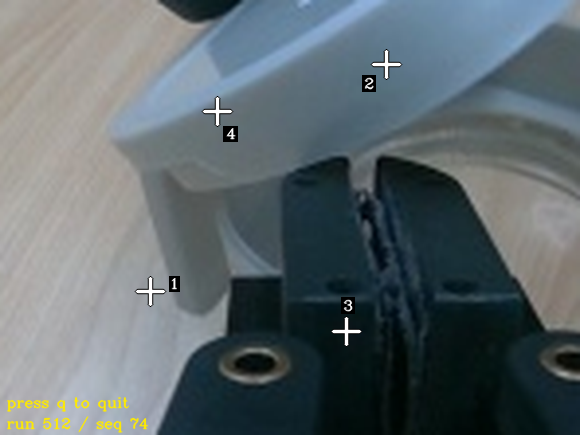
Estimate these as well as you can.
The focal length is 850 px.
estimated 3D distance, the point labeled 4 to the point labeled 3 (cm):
3
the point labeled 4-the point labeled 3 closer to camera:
point labeled 3
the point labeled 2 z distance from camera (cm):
9
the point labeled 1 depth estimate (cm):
26
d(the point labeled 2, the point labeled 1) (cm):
18
